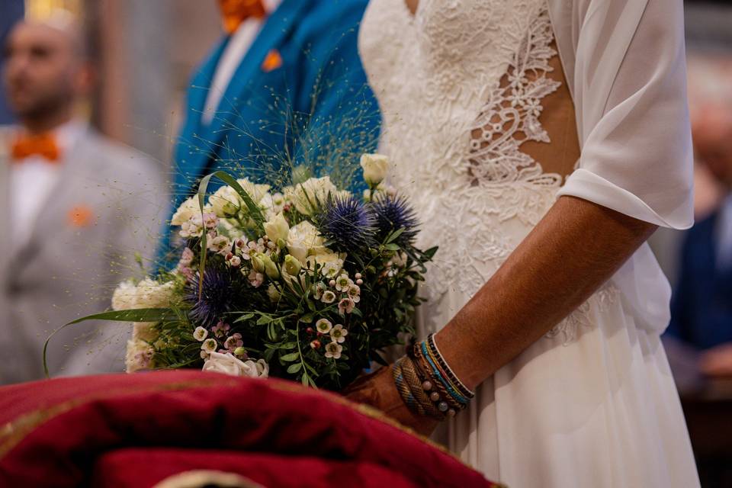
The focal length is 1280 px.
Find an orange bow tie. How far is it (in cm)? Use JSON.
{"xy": [36, 147], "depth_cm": 281.5}
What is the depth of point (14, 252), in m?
2.665
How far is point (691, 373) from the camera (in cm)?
278.1
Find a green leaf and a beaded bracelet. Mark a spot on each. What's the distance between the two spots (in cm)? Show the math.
Green leaf: at (115, 317), depth ≈ 108.9 cm
Beaded bracelet: at (430, 383), depth ≈ 112.8 cm
Offset in the image plane ≈ 27.7 cm
Depth offset = 112.8 - 108.9 = 3.9 cm
Total distance = √(offset in the image plane² + depth offset²) = √(27.7² + 3.9²) = 28.0 cm
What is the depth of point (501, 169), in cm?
119.8
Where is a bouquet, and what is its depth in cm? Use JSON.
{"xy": [282, 282], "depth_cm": 109.6}
